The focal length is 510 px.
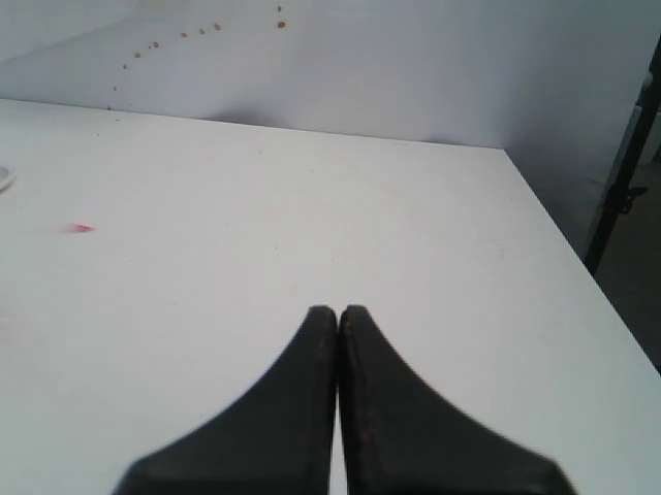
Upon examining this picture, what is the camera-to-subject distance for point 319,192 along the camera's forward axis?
0.567m

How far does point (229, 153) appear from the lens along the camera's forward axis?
24.82 inches

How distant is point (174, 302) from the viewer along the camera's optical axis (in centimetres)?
39.1

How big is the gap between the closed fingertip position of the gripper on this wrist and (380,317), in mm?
286

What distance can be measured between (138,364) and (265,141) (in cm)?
39.1

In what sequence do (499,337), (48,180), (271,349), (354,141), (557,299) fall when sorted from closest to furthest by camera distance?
(271,349) < (499,337) < (557,299) < (48,180) < (354,141)

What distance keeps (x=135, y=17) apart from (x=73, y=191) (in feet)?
0.857

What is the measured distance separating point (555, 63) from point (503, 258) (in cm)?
31.6

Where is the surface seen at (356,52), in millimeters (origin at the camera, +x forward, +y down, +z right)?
(664, -228, 34)

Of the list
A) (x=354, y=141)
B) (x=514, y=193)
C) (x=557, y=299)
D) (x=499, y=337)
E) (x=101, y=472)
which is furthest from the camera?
(x=354, y=141)

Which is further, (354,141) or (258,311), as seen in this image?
(354,141)

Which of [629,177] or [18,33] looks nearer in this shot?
[18,33]

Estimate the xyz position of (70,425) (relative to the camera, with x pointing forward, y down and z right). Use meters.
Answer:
(0.295, 0.114, -0.149)

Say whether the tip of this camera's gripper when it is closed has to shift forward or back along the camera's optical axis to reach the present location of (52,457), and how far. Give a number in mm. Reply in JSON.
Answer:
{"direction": "forward", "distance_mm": 158}

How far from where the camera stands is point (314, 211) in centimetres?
52.9

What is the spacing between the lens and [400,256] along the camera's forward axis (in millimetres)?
476

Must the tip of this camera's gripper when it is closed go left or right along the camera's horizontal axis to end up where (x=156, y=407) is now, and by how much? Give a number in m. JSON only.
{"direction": "left", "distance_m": 0.107}

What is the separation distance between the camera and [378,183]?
0.602 m

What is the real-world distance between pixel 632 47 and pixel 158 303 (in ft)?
2.087

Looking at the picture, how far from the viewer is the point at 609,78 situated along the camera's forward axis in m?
0.667

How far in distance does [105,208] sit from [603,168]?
2.155ft

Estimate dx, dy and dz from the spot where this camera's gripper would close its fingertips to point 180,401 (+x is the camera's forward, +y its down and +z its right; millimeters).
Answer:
(196, 74, -94)

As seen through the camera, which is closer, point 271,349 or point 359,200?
point 271,349

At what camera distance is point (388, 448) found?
2.37 inches

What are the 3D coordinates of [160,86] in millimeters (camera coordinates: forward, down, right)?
(690, -190, -229)

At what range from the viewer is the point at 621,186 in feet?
2.490

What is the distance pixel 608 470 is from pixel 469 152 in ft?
1.567
